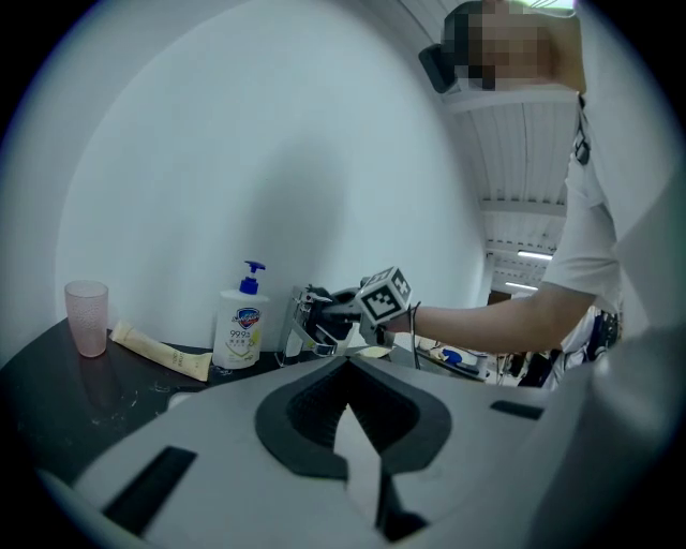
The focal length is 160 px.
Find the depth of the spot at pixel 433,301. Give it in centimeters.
102.8 centimeters
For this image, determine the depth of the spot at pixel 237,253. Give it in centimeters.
29.5 centimeters
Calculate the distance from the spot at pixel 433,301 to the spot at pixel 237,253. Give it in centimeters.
112.7 centimeters
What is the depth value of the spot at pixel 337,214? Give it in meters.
0.441 meters
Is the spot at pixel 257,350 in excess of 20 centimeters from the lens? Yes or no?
yes
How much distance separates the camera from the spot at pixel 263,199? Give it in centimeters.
31.1 centimeters
